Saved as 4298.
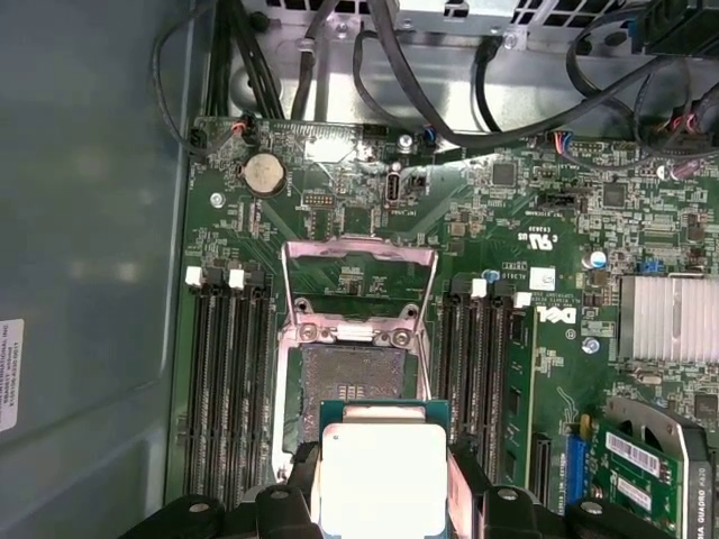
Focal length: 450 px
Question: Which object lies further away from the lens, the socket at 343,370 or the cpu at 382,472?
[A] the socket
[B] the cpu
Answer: [A]

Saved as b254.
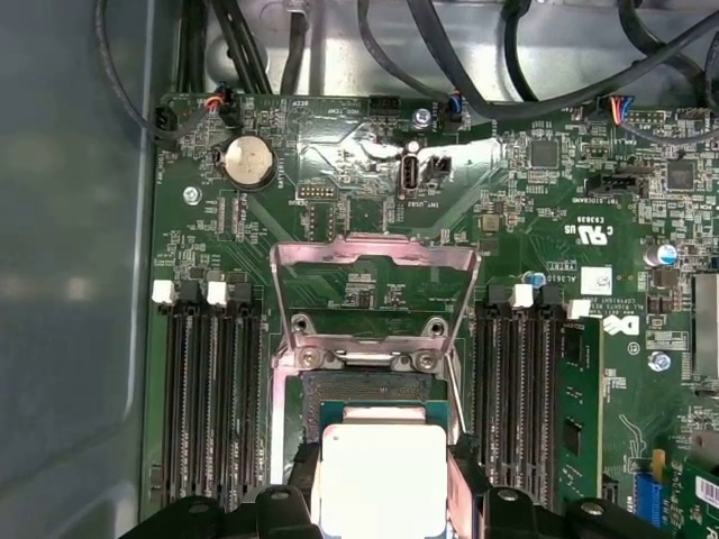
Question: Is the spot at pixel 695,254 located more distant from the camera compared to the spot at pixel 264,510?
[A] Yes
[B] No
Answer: [A]

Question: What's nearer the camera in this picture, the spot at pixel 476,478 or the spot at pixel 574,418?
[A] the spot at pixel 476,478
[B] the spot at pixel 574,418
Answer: [A]

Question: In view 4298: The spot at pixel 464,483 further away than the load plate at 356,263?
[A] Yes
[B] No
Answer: [B]

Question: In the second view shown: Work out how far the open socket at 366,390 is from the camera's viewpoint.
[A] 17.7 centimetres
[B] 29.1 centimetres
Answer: [A]

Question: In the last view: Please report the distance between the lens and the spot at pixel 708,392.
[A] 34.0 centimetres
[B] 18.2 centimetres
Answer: [B]

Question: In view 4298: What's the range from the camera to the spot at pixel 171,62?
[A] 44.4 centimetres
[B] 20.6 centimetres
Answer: [B]

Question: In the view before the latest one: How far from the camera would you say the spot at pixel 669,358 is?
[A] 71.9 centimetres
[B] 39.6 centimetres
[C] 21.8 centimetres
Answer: [C]

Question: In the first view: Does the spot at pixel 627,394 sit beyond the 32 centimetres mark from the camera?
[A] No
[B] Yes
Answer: [A]

